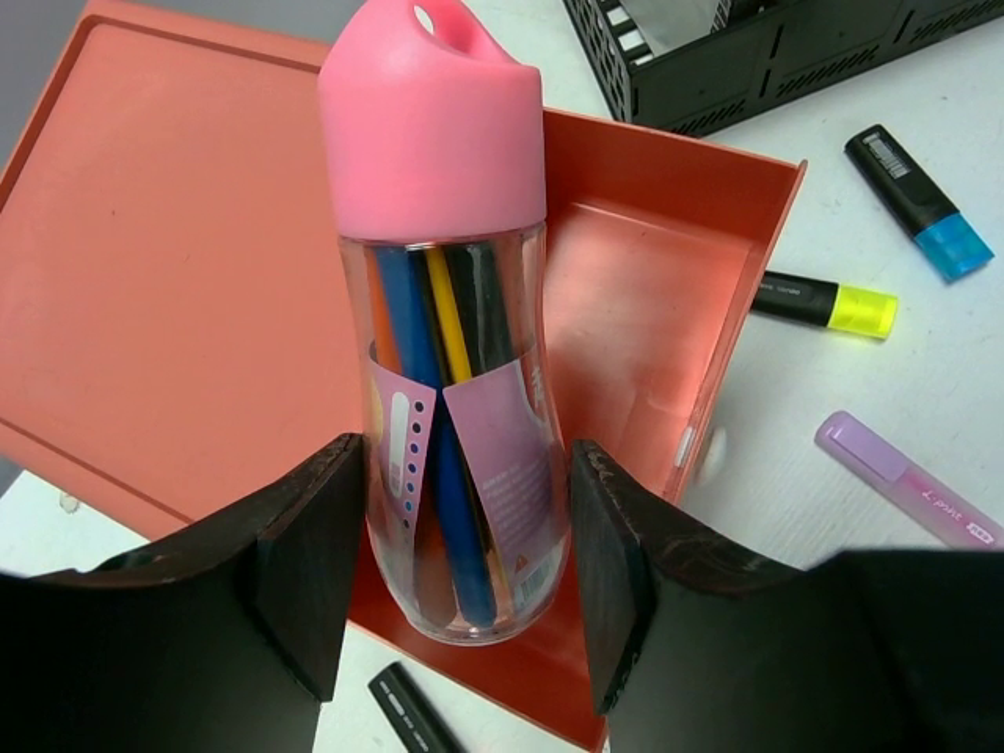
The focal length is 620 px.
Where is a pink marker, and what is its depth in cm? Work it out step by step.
Position in the image: (844, 438)
Edges: (896, 506), (923, 469)
Size in the image = sqrt((923 - 896)^2 + (506 - 469)^2) = 46 px
Physical size: about 2.4 cm
Distance from the camera = focal length * physical size / size in the image = 620 * 2.4 / 46 = 32.3 cm
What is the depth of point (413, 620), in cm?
14.5
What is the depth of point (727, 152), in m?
0.193
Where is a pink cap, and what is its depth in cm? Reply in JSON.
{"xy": [430, 113], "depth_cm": 10.0}
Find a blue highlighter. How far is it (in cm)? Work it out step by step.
Position in the image: (932, 220)
Edges: (862, 132), (971, 270)
Size in the image = sqrt((971 - 862)^2 + (270 - 132)^2) = 176 px
Physical size: about 10.4 cm
Distance from the camera = focal length * physical size / size in the image = 620 * 10.4 / 176 = 36.6 cm
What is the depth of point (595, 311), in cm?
25.1
